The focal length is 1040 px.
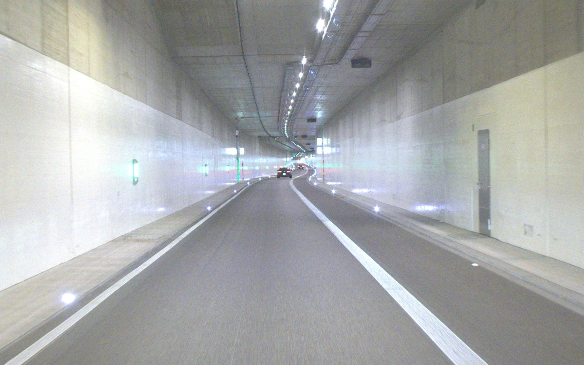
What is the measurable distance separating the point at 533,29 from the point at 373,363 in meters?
10.9

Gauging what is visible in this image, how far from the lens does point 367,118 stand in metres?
52.3

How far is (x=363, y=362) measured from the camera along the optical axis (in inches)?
326

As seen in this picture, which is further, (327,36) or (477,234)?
(327,36)

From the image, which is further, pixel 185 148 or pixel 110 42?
pixel 185 148

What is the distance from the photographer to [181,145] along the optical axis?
32.8m

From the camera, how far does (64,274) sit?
14603mm

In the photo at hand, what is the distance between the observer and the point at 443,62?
91.1 feet

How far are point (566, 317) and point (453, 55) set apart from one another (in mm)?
16260

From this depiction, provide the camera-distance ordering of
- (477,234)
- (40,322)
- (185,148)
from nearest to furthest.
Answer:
(40,322)
(477,234)
(185,148)

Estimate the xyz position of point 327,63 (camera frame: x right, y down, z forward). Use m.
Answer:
(1.21, -3.76, 34.22)

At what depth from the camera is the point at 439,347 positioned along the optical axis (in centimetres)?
887

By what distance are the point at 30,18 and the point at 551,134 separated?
8.35 metres

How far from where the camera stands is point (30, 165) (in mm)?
13325

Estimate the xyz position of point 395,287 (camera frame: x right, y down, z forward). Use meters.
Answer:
(1.35, 1.37, 13.28)

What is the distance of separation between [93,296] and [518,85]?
388 inches

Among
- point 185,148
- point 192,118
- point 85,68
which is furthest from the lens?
point 192,118

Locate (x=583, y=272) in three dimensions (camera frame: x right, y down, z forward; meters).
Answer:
(4.11, 1.30, 14.59)

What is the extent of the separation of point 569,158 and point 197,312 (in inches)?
279

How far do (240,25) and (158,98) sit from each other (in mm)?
4308

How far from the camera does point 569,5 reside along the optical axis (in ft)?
51.1

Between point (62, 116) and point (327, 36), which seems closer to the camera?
point (62, 116)

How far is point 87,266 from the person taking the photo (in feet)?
51.9
